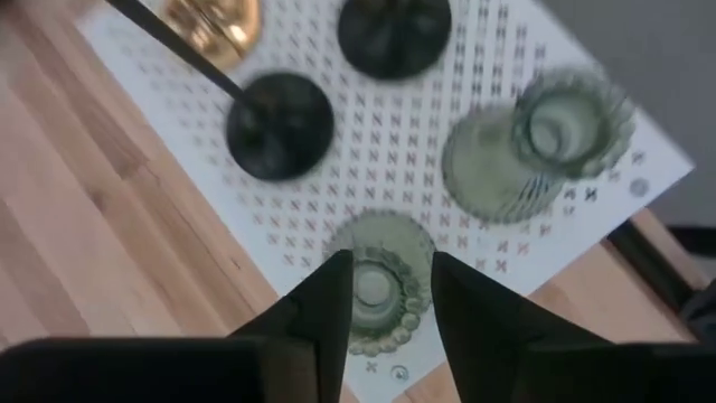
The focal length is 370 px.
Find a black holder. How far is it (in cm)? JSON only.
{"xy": [394, 31], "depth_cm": 20.8}
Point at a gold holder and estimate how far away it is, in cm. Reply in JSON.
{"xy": [217, 24], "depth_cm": 22.1}
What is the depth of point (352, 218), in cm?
21.7
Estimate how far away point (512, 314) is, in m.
0.066
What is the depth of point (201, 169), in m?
0.231
